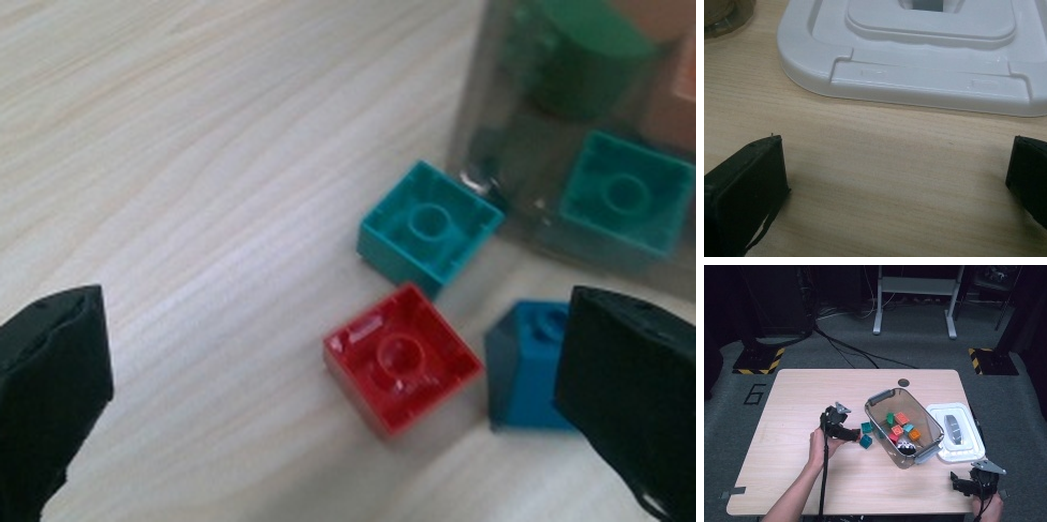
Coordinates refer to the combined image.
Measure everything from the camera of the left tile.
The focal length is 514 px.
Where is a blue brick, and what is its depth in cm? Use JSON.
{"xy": [530, 360], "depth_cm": 13.3}
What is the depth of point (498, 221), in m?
0.156
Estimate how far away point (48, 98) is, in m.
0.216
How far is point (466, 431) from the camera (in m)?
0.153
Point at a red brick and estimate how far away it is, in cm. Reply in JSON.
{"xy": [401, 358], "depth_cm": 14.6}
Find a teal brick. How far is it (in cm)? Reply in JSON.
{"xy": [427, 223], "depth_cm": 16.4}
